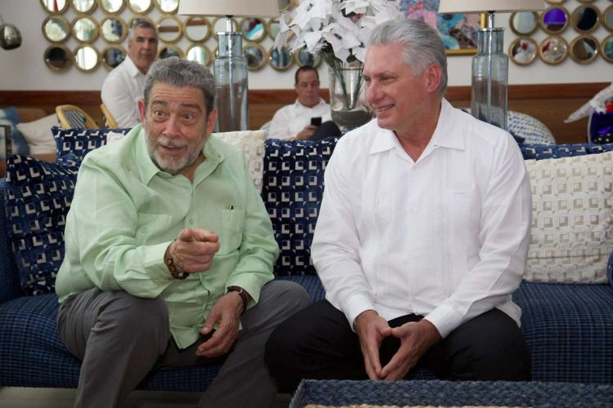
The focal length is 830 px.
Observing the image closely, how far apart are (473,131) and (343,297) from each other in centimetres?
57

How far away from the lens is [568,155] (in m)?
2.87

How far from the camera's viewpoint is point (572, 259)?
2.71m

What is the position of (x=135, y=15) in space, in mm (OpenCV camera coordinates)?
(-1467, -1621, 7152)

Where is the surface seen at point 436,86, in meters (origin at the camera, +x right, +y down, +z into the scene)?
(0.35, -0.32, 2.24)

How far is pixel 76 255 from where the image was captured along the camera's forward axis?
225cm

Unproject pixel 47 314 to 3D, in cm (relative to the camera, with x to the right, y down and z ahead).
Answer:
(-76, 33, 247)

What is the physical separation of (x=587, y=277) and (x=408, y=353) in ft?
3.20

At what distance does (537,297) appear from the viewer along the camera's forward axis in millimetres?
2547

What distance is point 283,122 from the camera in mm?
6301

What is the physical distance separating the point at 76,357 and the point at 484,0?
6.45ft

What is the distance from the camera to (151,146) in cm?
229

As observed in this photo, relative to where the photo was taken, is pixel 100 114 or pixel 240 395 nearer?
pixel 240 395

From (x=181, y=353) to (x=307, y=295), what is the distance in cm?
41

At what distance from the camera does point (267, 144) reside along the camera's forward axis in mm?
2941

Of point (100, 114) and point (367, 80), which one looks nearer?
point (367, 80)

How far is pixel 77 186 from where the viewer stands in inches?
89.8

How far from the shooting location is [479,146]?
87.6 inches

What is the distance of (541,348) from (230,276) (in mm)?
906

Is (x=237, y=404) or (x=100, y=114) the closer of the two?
(x=237, y=404)

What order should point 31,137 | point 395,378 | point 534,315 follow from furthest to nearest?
point 31,137 → point 534,315 → point 395,378

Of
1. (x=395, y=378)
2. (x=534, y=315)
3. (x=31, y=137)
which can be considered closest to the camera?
(x=395, y=378)

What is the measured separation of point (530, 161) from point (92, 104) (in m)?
5.20
